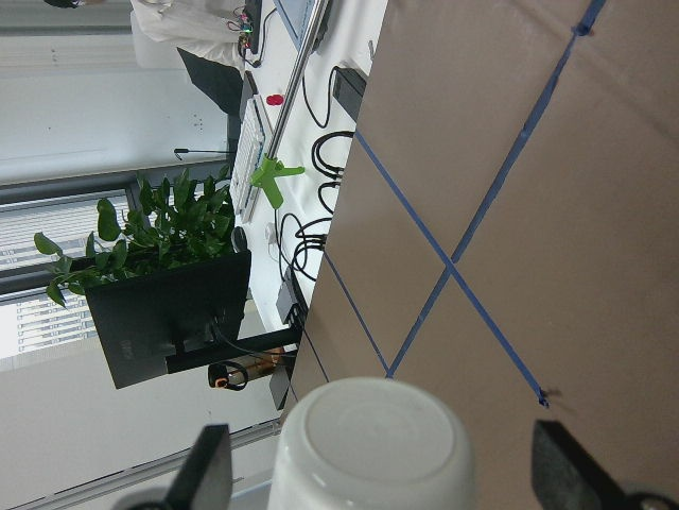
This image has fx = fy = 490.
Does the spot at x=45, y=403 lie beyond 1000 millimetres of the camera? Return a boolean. true
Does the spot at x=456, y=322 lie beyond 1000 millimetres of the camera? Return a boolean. false
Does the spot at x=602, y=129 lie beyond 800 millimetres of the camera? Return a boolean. false
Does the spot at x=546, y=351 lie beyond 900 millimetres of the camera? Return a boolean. false
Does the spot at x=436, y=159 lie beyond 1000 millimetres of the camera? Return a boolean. false
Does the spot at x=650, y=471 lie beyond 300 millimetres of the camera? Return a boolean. true
